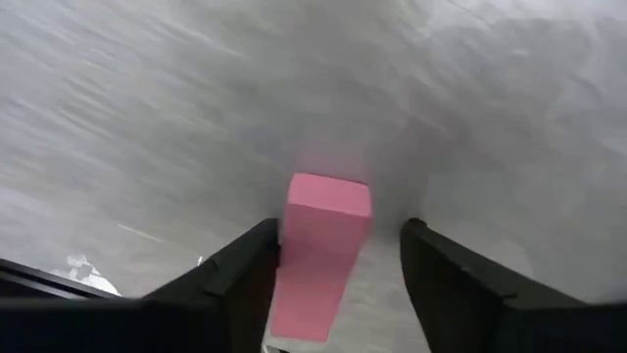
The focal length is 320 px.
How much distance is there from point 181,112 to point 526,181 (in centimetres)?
10.2

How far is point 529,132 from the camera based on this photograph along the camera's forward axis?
0.272 feet

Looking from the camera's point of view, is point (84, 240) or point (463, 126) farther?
point (84, 240)

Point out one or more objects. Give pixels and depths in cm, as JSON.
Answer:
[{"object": "pink block", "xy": [328, 212], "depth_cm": 8.1}]

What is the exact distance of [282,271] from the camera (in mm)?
95

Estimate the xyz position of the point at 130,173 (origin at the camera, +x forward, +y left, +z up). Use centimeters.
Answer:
(10.8, 6.2, 0.1)

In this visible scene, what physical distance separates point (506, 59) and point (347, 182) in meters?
0.051

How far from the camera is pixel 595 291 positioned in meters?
0.121

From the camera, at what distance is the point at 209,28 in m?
0.075

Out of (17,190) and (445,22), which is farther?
(17,190)

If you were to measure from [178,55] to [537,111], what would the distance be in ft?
0.299

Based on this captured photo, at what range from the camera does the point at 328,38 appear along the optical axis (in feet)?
0.242

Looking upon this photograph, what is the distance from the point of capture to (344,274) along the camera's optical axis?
0.095 m

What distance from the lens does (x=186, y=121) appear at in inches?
3.63

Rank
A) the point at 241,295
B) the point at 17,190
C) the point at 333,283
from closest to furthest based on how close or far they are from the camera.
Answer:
the point at 241,295
the point at 333,283
the point at 17,190

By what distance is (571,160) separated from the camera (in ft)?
0.283

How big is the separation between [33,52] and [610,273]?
0.195 metres

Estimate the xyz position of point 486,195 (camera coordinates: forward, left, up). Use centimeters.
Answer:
(9.7, -5.4, -0.6)
